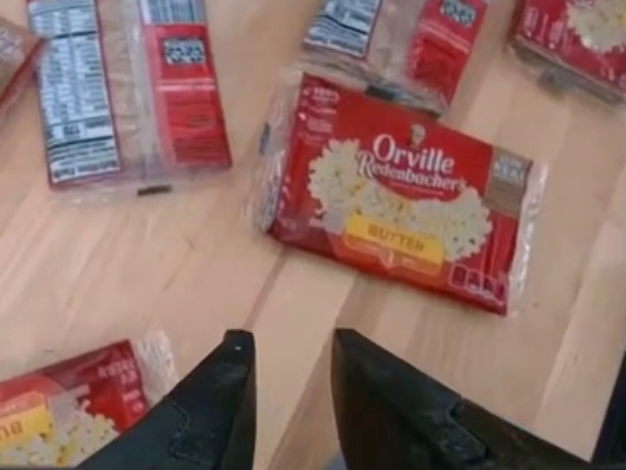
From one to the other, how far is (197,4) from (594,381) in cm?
33.8

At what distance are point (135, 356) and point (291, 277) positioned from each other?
9.9cm

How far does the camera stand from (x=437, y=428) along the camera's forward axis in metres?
0.066

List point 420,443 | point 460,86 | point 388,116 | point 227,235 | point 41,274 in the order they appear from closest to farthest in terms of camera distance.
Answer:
1. point 420,443
2. point 41,274
3. point 227,235
4. point 388,116
5. point 460,86

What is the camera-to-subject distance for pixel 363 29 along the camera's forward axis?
0.350 meters

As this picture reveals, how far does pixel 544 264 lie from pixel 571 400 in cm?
8.6

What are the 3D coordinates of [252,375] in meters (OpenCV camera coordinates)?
(-0.010, 0.023, 0.088)

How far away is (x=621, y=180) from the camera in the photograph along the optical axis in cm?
40.2

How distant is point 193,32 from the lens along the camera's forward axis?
0.315 m

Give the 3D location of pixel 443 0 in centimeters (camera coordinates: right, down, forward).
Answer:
(8.3, -15.1, 37.2)

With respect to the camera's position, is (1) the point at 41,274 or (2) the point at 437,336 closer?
(1) the point at 41,274

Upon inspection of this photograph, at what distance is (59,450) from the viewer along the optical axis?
0.802 ft

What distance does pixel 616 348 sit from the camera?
0.371m

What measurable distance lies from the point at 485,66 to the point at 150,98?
8.97 inches

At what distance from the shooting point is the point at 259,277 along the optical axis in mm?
310

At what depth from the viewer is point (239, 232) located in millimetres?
312

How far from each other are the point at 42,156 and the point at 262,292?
144 millimetres

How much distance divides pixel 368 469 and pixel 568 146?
0.365 meters

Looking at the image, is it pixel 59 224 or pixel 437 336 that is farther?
pixel 437 336

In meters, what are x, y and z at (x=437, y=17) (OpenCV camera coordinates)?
(0.078, -0.139, 0.368)

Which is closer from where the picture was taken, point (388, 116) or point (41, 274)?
point (41, 274)

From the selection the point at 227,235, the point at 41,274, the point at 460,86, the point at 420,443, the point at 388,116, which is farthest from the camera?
the point at 460,86

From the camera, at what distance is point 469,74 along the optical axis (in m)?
0.383
